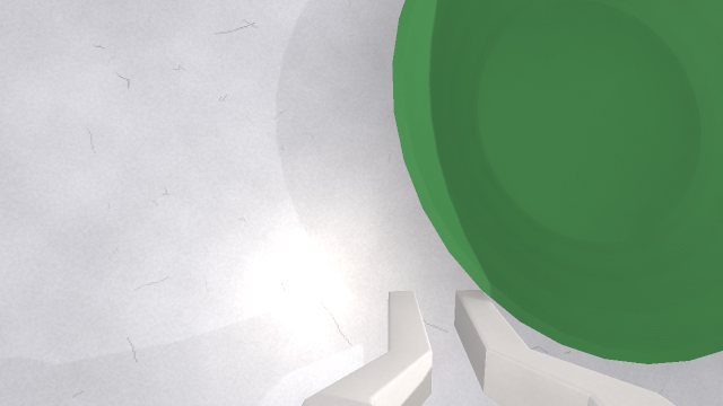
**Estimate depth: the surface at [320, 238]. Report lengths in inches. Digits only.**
4.9

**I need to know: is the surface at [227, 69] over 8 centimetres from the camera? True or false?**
true

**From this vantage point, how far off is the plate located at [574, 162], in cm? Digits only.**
13.5

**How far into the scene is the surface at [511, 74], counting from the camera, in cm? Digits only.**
13.5

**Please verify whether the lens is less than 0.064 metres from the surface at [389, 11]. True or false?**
false

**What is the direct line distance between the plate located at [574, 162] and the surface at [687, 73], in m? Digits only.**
0.059

